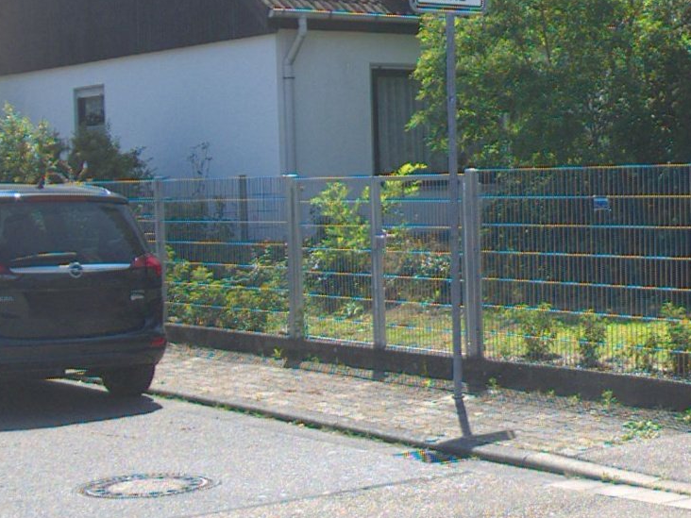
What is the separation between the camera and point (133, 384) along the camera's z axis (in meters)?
12.6

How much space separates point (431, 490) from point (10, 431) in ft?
12.8

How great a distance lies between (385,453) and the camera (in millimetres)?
9682

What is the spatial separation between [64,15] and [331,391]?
46.3 feet

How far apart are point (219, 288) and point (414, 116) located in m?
6.07

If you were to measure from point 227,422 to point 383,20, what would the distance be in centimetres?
961

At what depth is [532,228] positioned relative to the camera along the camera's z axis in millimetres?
19090

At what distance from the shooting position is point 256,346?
1464 cm

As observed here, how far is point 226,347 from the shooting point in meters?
15.1

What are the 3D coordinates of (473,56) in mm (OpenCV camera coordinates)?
(1601, -2451, 19249)

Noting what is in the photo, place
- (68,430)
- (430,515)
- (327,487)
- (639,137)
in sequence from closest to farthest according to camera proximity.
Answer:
(430,515)
(327,487)
(68,430)
(639,137)

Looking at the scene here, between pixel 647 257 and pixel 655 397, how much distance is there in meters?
7.77

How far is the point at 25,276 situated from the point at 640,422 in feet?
15.2

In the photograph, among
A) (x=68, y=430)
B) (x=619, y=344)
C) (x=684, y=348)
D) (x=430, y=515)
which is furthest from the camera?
(x=619, y=344)

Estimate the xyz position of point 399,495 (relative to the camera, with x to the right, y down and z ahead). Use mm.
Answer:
(287, 1187, 8136)

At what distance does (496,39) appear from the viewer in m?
18.0

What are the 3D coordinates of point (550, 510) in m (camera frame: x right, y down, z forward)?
(1.03, 1.21, 7.68)

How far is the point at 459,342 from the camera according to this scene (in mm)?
13681

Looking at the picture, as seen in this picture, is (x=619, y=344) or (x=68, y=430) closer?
(x=68, y=430)

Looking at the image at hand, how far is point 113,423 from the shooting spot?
11339mm

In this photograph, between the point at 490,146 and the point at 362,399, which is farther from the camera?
the point at 490,146

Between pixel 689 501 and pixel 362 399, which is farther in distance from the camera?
pixel 362 399

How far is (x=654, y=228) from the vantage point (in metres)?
17.8
